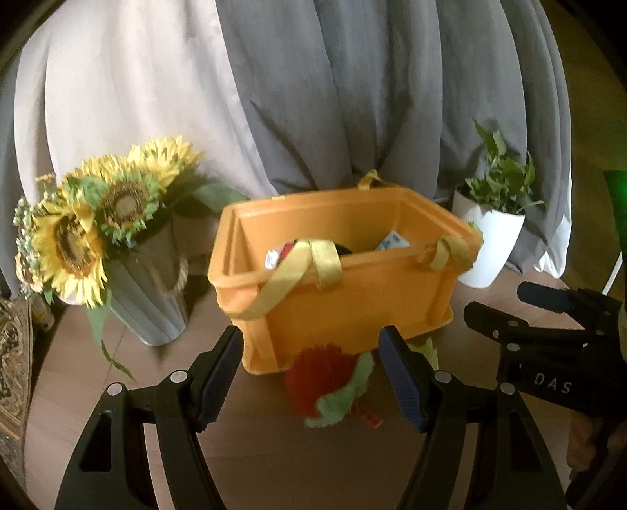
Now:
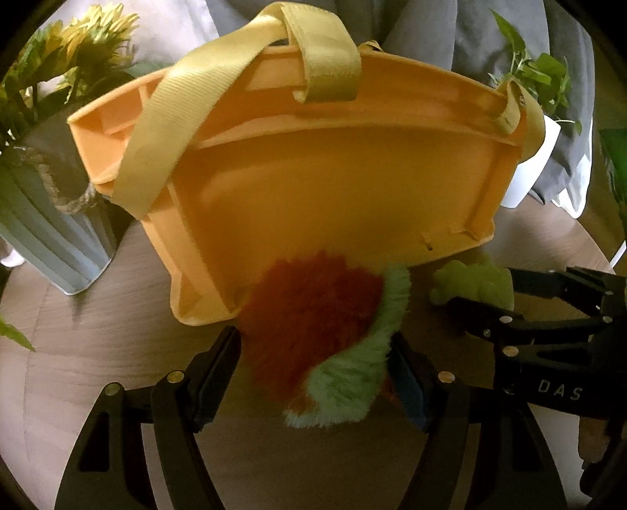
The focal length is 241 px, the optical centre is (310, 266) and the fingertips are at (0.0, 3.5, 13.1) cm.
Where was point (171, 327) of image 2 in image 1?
[239, 375]
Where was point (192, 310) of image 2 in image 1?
[256, 366]
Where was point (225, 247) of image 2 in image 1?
[280, 337]
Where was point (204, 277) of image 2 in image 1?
[268, 350]
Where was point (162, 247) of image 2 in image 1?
[246, 333]
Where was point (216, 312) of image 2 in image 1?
[270, 368]
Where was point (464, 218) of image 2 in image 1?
[425, 312]
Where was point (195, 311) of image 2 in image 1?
[257, 366]
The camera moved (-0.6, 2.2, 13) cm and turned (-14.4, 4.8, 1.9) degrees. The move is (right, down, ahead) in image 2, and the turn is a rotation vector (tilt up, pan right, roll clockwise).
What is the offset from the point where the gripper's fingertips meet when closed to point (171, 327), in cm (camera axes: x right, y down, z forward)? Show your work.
Same point in image 1: (239, 375)
Lens distortion: too large to triangulate
Depth ≈ 14.6 cm
Right of the camera ≈ -9.8 cm
Down from the camera ≈ 4.3 cm
Offset = (right, down, depth) - fingertips = (-9.8, 4.3, 14.6) - (0.0, 3.5, 13.1) = (-9.8, 0.8, 1.5) cm
Would closing now pinch that exact spot? no
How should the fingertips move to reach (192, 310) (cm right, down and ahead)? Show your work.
Same point in image 1: (256, 366)
Lens distortion: too large to triangulate
Depth ≈ 13.5 cm
Right of the camera ≈ -7.2 cm
Down from the camera ≈ 2.7 cm
Offset = (right, down, depth) - fingertips = (-7.2, 2.7, 13.5) - (0.0, 3.5, 13.1) = (-7.2, -0.8, 0.4) cm
Would closing now pinch that exact spot? no
